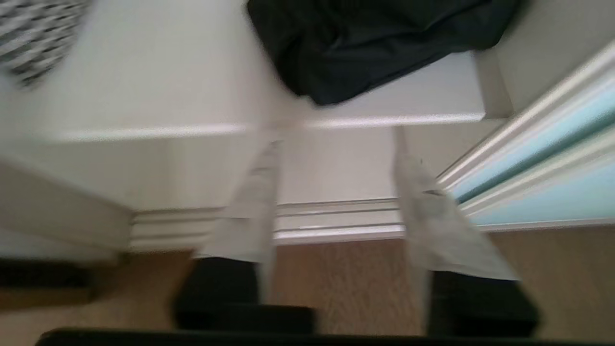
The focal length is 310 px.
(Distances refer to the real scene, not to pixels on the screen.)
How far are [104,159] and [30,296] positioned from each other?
311mm

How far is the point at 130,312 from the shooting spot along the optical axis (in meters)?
0.807

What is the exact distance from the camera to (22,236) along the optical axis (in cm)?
51.5

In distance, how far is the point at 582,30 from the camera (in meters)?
0.298

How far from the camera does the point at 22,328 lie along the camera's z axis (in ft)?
2.598

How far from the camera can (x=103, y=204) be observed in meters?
0.694

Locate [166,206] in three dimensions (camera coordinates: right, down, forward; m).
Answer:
(-0.381, 0.092, 0.828)

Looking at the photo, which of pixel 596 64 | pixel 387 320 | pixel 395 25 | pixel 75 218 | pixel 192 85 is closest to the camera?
pixel 596 64

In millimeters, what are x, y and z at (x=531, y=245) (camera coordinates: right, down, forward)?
(652, 213, 895)

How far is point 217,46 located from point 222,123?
0.131 metres

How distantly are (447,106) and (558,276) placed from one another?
0.773 meters

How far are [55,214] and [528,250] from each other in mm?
1164

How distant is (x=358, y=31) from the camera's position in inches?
13.12

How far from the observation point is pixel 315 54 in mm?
334

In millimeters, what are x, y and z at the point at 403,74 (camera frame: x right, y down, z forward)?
(126, -130, 409)

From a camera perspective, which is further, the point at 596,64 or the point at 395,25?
the point at 395,25

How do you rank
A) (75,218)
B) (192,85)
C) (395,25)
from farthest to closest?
1. (75,218)
2. (192,85)
3. (395,25)

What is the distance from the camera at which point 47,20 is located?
0.413 m

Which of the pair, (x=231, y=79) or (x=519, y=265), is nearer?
(x=231, y=79)

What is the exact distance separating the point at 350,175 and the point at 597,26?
2.009 ft

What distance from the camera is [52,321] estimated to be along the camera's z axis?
795 mm

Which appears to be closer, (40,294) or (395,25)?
(395,25)

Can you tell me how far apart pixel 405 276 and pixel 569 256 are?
0.494 m
